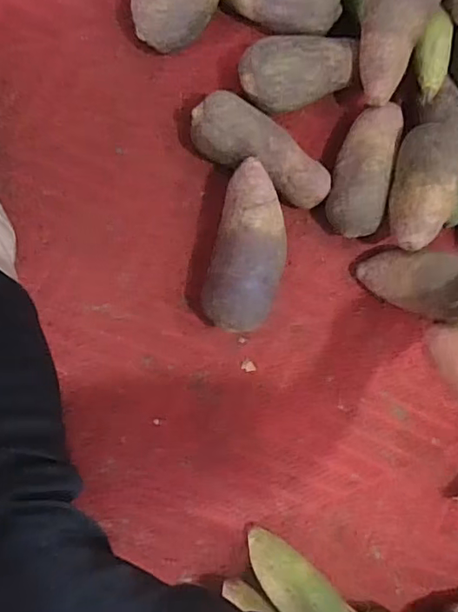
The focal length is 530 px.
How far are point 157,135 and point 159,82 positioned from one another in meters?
0.060

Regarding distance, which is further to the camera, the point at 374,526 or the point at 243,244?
the point at 374,526

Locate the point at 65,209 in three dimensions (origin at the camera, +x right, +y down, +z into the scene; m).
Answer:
(-0.179, -0.106, 0.583)

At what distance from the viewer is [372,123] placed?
0.587 metres

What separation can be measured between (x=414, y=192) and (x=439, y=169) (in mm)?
34

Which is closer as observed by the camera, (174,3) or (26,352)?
(26,352)

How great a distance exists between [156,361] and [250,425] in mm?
132

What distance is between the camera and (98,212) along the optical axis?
1.938ft

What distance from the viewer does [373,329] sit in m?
0.637

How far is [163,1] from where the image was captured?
0.530 m

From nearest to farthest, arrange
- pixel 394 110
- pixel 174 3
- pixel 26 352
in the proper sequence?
pixel 26 352, pixel 174 3, pixel 394 110

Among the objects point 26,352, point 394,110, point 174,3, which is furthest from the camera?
point 394,110

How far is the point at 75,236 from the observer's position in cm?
58.4

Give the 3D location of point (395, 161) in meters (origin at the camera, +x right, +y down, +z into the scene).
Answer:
(0.184, -0.160, 0.582)

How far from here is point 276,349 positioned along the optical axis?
0.618m

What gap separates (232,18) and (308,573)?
24.54 inches

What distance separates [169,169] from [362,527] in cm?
47.6

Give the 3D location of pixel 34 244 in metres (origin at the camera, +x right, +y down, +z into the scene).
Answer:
(-0.209, -0.066, 0.572)

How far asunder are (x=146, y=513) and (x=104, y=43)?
20.65 inches

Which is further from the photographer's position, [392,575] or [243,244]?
[392,575]

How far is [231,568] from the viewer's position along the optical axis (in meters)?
0.591

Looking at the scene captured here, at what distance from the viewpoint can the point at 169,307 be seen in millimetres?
603

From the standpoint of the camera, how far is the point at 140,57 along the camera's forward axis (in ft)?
1.963
